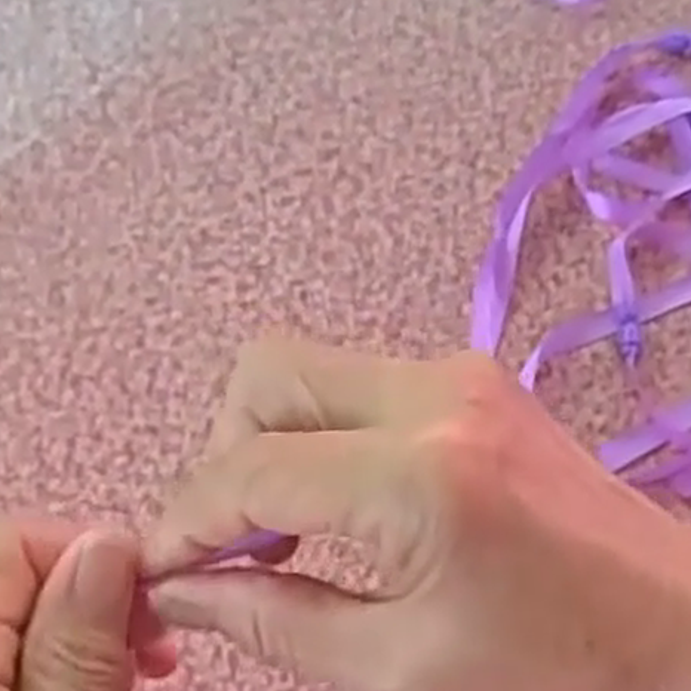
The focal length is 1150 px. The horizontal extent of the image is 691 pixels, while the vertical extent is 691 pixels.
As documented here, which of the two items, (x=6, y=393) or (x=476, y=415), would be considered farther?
(x=6, y=393)

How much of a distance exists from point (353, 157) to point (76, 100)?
12.3cm

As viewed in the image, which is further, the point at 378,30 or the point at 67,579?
the point at 378,30

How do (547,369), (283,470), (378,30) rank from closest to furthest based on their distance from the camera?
(283,470) < (547,369) < (378,30)

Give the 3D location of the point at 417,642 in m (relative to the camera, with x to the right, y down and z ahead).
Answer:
(0.016, 0.065, 0.251)

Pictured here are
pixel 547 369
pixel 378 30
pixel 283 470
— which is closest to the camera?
pixel 283 470

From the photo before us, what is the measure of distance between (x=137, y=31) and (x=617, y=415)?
26.9 centimetres

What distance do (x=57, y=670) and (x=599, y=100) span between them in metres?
0.315

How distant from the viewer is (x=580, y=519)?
254 mm

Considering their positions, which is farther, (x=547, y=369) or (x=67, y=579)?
(x=547, y=369)

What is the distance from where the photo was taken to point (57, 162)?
47.8cm

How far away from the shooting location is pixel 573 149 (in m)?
0.453

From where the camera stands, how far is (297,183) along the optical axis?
46.3 centimetres

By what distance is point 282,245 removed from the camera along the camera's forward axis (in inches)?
17.72

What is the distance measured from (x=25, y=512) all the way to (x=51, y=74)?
0.645 feet

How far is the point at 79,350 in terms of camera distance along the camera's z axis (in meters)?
0.437

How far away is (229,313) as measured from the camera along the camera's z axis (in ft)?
1.434

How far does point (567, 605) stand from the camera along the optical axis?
0.245 m

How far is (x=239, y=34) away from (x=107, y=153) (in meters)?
0.080

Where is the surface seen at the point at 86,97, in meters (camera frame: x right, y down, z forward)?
(-0.109, -0.106, 0.492)

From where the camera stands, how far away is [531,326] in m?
0.422

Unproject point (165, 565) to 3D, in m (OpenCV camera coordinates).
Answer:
(-0.042, 0.052, 0.275)

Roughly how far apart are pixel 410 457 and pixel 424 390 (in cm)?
2.1
